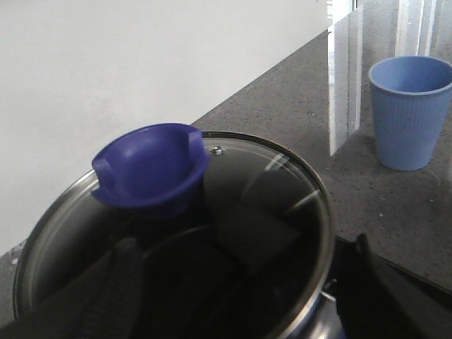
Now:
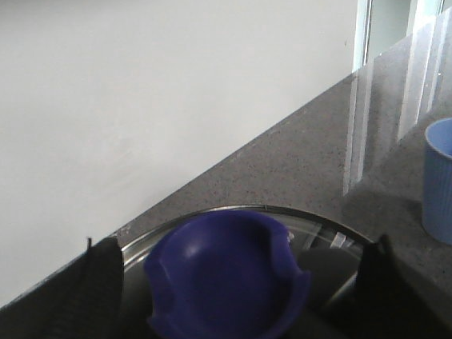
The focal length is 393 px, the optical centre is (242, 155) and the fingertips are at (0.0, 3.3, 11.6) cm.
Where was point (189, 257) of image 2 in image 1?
[127, 156]
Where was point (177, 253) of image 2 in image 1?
[118, 155]
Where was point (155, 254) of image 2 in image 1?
[100, 155]
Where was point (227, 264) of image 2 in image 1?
[156, 160]
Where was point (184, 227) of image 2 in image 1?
[124, 137]
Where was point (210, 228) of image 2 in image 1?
[144, 137]
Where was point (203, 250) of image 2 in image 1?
[138, 152]
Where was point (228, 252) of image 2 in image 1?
[158, 152]
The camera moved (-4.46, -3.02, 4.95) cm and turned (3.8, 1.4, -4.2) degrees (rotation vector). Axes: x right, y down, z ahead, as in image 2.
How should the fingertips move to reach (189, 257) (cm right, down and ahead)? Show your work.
In image 1: (127, 156)
Lens distortion: small
With the camera's turn undone = (127, 156) rotated by (-3.8, -1.4, 4.2) degrees = (116, 173)
Parallax in y = 173 − 257 = -84 px
Pixels from centre = 173 − 155 = 18 px
Depth = (focal length × move down − pixels from centre × move ahead) / parallax = (393 × (-3.02) − 18 × 4.95) / (-84) = (-1186.86 − 89.1) / (-84) = -1275.96 / (-84) = 15.2 cm
Right of the camera = (x − centre x) × depth / focal length = (189 − 242) × 15.2 / 393 = -2.0 cm
Down from the camera = (y − centre y) × depth / focal length = (257 − 155) × 15.2 / 393 = 3.9 cm
From the fingertips = (right, down, depth) − fingertips = (-2.0, 3.9, 15.2) − (0.0, 3.3, 11.6) = (-2.0, 0.6, 3.6) cm
Is that point where the fingertips would close? no
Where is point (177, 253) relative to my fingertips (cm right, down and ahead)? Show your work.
In image 1: (118, 155)
Lens distortion: small
With the camera's turn undone = (118, 155) rotated by (-3.8, -1.4, 4.2) degrees = (107, 172)
Parallax in y = 172 − 253 = -81 px
Pixels from centre = 172 − 155 = 17 px
Depth = (focal length × move down − pixels from centre × move ahead) / parallax = (393 × (-3.02) − 17 × 4.95) / (-81) = (-1186.86 − 84.15) / (-81) = -1271.01 / (-81) = 15.7 cm
Right of the camera = (x − centre x) × depth / focal length = (177 − 242) × 15.7 / 393 = -2.6 cm
Down from the camera = (y − centre y) × depth / focal length = (253 − 155) × 15.7 / 393 = 3.9 cm
From the fingertips = (right, down, depth) − fingertips = (-2.6, 3.9, 15.7) − (0.0, 3.3, 11.6) = (-2.6, 0.6, 4.1) cm
Is that point where the fingertips would close? no
